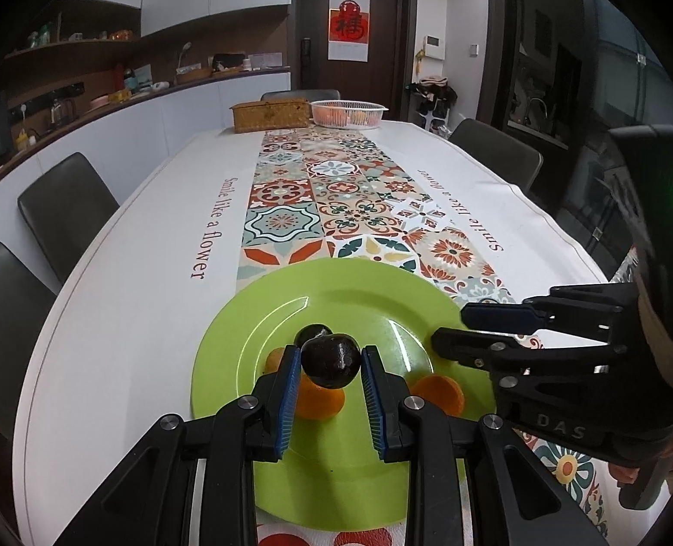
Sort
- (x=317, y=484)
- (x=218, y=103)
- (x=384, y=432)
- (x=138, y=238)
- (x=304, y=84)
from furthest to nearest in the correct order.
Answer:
(x=304, y=84)
(x=218, y=103)
(x=138, y=238)
(x=317, y=484)
(x=384, y=432)

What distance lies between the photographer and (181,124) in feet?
4.472

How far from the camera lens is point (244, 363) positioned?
0.176 m

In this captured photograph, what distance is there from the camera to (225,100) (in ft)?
4.467

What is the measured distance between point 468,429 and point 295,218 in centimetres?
31.8

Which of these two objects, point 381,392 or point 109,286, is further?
point 109,286

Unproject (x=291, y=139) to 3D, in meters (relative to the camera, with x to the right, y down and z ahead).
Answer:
(-0.120, -0.371, 0.661)

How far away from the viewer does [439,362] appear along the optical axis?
0.609 feet

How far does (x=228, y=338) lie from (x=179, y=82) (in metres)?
2.032

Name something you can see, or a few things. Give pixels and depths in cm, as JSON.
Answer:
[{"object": "dark purple fruit", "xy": [330, 366], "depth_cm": 10.7}, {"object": "green plate", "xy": [347, 295], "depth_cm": 23.2}, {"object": "wicker box", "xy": [271, 115], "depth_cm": 73.7}]

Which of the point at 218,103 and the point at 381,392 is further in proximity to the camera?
the point at 218,103

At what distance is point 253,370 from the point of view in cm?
17.6

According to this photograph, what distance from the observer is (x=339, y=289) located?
0.233 metres

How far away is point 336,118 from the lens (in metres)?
0.740

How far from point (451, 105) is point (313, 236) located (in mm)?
2044

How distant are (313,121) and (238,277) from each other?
0.785 metres

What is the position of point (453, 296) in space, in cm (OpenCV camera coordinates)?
(11.8, 2.3, 24.9)

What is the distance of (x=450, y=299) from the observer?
21.7 centimetres
